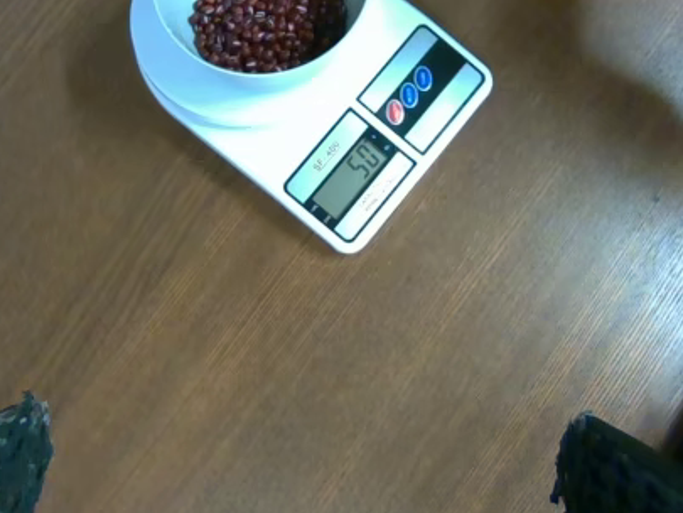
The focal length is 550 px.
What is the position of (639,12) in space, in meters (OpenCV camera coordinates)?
(0.204, -0.167, 0.380)

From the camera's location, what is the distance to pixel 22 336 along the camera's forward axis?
0.344 m

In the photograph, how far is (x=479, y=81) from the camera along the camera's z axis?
1.164ft

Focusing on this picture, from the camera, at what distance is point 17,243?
1.154 feet

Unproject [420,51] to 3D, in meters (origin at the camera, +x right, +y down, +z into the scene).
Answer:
(0.050, -0.131, 0.352)

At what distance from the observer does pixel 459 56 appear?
13.95 inches

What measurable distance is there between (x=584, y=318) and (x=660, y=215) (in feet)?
0.278

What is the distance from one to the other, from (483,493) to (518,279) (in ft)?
0.436

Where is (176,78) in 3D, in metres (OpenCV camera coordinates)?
(-0.101, -0.108, 0.326)

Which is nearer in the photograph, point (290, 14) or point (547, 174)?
point (290, 14)

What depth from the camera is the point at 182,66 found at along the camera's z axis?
0.325 meters

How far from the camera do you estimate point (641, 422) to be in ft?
1.131

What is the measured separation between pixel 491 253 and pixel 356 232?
0.292ft

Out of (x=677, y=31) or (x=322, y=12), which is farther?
(x=677, y=31)

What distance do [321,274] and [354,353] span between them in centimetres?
5.4

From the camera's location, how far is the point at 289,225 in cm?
35.7

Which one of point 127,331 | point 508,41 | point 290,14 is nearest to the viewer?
point 290,14

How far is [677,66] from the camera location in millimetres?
376

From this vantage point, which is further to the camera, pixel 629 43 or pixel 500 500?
pixel 629 43

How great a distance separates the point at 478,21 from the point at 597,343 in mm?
228

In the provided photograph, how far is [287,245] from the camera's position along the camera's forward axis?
1.164 ft

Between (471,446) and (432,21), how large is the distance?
0.921ft

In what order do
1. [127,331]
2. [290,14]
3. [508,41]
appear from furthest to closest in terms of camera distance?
[508,41] > [127,331] > [290,14]
